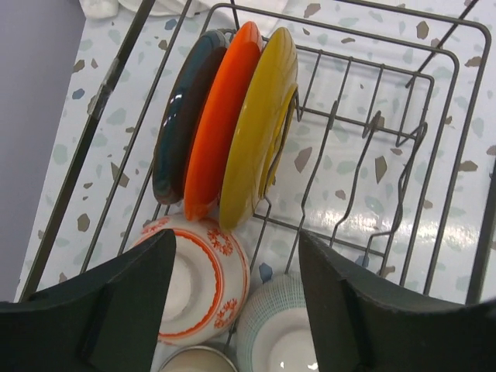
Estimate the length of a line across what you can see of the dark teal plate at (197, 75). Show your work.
Actual size ≈ 12.0 cm
Edge pixels: (159, 202), (210, 31)
Apparent size = √((210 - 159)² + (202 - 31)²) = 178 px
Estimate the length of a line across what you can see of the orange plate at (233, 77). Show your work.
Actual size ≈ 13.1 cm
Edge pixels: (191, 219), (249, 22)
Apparent size = √((249 - 191)² + (219 - 22)²) = 205 px
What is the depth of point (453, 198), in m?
0.276
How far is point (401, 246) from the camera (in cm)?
27.5
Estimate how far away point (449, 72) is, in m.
0.296
